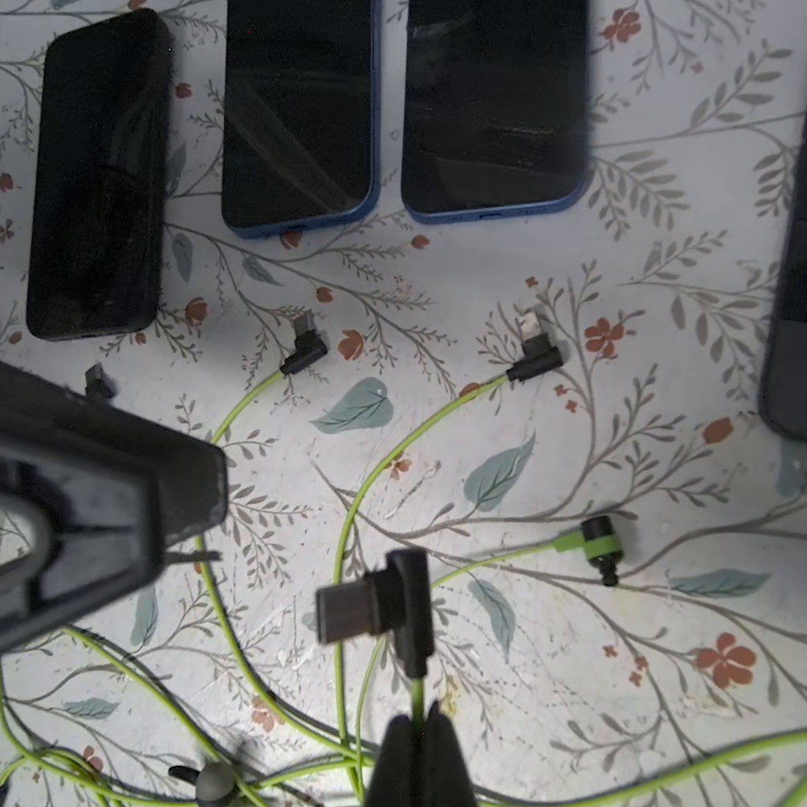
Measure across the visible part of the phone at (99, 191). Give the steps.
Actual span ≈ 14.9 cm
Opposite edges: (90, 336), (110, 19)
Span in the image = √((110 − 90)² + (336 − 19)²) = 318 px
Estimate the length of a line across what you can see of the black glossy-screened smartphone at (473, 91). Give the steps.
Actual span ≈ 7.0 cm
Opposite edges: (406, 90), (585, 93)
Span in the image = √((585 − 406)² + (93 − 90)²) = 179 px
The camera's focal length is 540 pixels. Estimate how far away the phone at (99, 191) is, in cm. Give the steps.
Depth = focal length × actual span ÷ span in the image = 540 × 14.9 ÷ 318 = 25.3 cm
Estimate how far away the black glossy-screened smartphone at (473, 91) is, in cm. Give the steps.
Depth = focal length × actual span ÷ span in the image = 540 × 7.0 ÷ 179 = 21.1 cm
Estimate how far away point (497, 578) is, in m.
0.19
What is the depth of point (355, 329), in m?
0.22
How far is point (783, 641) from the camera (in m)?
0.17
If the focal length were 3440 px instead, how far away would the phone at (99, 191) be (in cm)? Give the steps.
Depth = focal length × actual span ÷ span in the image = 3440 × 14.9 ÷ 318 = 161.2 cm
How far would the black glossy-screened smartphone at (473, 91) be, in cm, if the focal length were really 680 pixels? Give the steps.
Depth = focal length × actual span ÷ span in the image = 680 × 7.0 ÷ 179 = 26.6 cm
